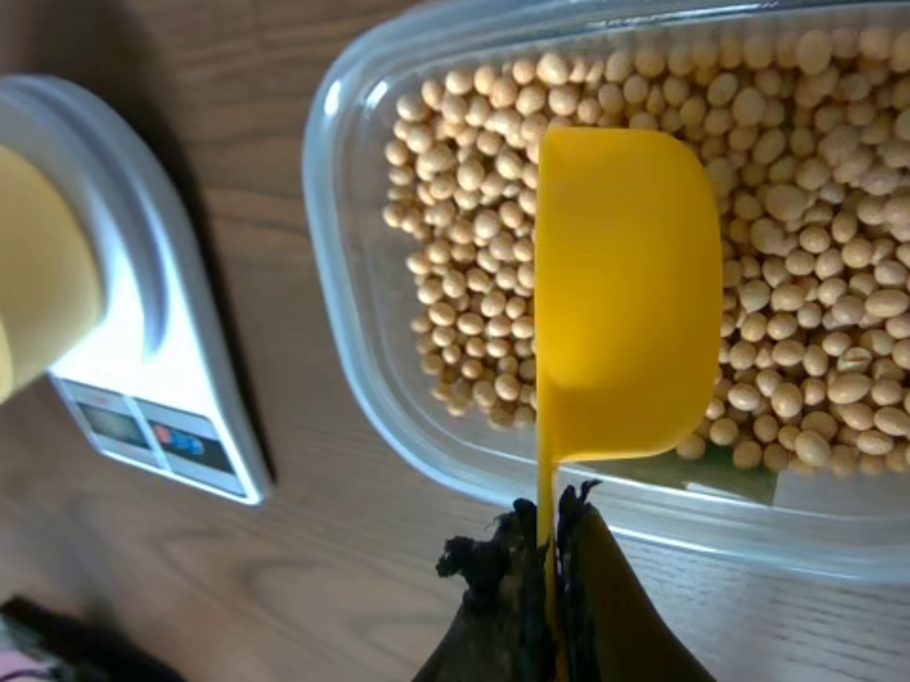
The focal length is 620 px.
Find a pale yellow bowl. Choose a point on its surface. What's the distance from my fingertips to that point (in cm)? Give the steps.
Where the fingertips would meet: pixel (531, 563), depth ≈ 9.5 cm
Pale yellow bowl: pixel (18, 294), depth ≈ 23.3 cm
Forward = object depth - fingertip depth = 23.3 - 9.5 = 13.8 cm
Right of the fingertips ≈ -19.6 cm
Down from the fingertips ≈ -5.1 cm
Total distance = √(forward² + right² + down²) = √(13.8² + (-19.6)² + (-5.1)²) = 24.5 cm
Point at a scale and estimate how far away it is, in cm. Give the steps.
Pixel: (145, 377)
Edges: (24, 76), (201, 489)
Span in the image = √((201 - 24)² + (489 - 76)²) = 449 px
Physical span ≈ 22.0 cm
Depth = focal length × physical span / span in the image = 620 × 22.0 / 449 = 30.4 cm
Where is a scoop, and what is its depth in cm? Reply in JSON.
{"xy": [628, 275], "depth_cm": 10.1}
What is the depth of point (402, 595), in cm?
32.7
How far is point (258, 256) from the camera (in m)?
0.277
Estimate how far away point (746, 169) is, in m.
0.135
